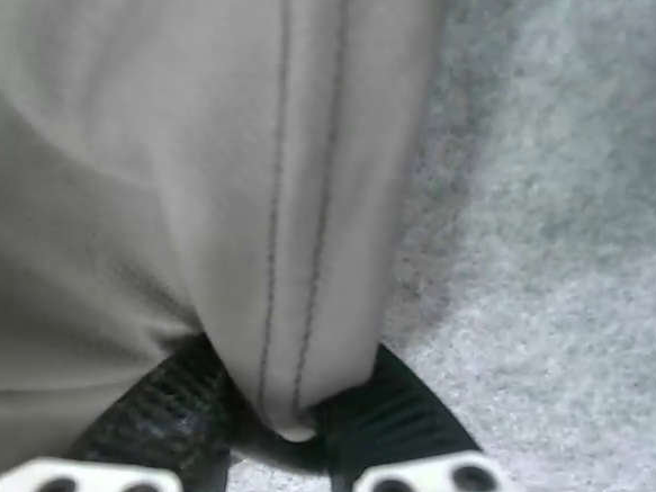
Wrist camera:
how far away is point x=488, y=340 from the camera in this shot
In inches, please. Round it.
5 inches
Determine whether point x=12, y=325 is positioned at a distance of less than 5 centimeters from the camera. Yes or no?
no
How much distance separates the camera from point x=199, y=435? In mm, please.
87 millimeters
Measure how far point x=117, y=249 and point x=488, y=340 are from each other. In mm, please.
87 millimeters
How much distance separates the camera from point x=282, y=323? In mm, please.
108 millimeters
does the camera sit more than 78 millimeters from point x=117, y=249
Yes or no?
yes
